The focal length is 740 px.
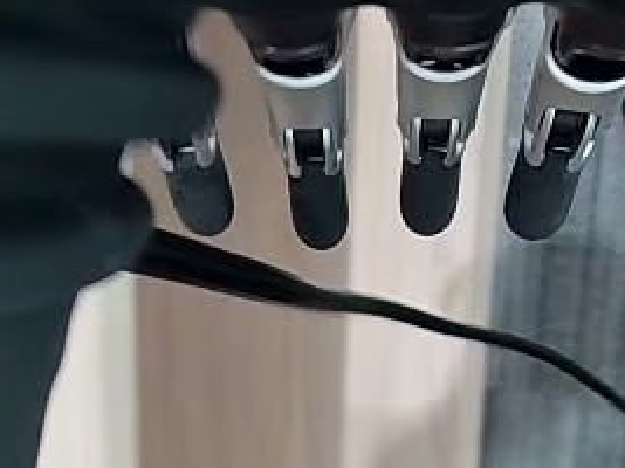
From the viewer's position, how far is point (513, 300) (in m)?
0.66

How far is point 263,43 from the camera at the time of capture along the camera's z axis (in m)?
0.13

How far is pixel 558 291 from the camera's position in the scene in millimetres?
646

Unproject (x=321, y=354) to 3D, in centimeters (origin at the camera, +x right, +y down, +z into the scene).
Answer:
(0.7, 10.6, 65.7)

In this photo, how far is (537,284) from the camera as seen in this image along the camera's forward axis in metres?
0.65

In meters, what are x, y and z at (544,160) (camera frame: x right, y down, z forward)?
(0.050, -0.015, 0.173)

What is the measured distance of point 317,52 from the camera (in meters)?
0.14

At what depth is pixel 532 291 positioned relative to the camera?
0.66 m

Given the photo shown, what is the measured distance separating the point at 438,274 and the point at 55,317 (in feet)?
1.90

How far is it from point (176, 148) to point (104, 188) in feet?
0.32

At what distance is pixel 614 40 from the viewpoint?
0.430 ft

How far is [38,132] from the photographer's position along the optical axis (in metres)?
0.05

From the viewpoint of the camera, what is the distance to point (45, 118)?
5.4 centimetres

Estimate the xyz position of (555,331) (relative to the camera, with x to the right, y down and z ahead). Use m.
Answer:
(0.207, 0.084, 0.643)

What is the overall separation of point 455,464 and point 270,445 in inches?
6.83

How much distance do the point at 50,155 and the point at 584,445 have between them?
648 millimetres

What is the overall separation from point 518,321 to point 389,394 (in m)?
0.13
